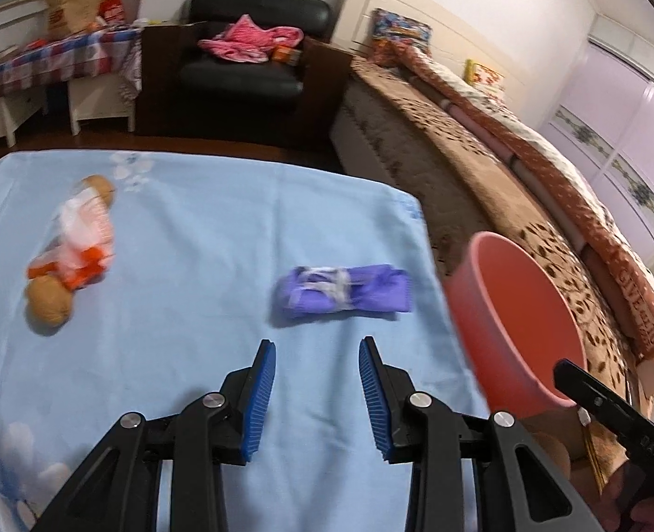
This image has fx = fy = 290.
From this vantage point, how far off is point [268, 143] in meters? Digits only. 1.226
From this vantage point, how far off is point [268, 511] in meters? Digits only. 0.108
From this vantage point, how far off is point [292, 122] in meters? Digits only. 1.163
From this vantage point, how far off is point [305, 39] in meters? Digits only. 1.109
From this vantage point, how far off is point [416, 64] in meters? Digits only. 1.035
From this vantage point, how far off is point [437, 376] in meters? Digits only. 0.193
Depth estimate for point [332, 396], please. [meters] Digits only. 0.164
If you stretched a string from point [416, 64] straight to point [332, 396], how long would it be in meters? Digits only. 1.400
